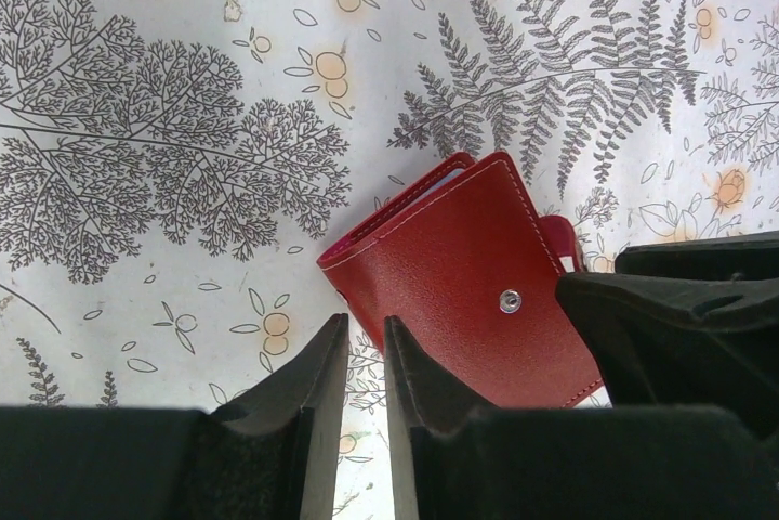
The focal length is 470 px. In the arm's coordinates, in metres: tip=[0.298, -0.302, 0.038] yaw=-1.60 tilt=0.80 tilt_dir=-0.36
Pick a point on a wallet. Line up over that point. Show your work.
Wallet: at (449, 264)
Spot straight below the gripper: (349, 310)
Gap right in the image ≈ 0.036 m
Gap up in the image ≈ 0.016 m
Image right, in the arm's axes = (cos(yaw), sin(yaw)) = (cos(-1.60), sin(-1.60)) = (-0.029, -1.000)
Image up, in the arm's axes = (-sin(yaw), cos(yaw)) = (1.000, -0.029)
Move = gap right * image right + gap up * image up = 0.036 * (-0.029, -1.000) + 0.016 * (1.000, -0.029) = (0.015, -0.036) m
Target = tip + move = (0.298, -0.302) + (0.015, -0.036) = (0.313, -0.338) m
Distance to move = sqrt(0.015^2 + (-0.036)^2) = 0.039 m
Lined up before moving (within 0.02 m)? 0.039 >= 0.02, so no
